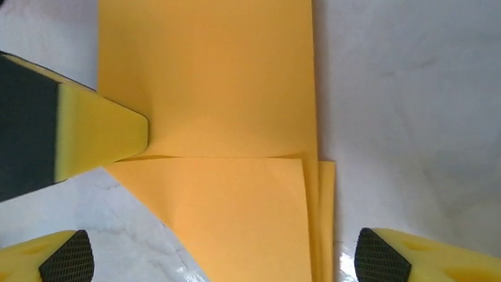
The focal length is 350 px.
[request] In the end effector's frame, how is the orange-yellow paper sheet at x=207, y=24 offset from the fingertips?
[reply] left 0.2in, up 1.6in, forward 3.2in
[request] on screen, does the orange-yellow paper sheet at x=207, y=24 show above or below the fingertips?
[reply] above
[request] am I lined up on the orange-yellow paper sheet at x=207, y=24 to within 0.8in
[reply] no
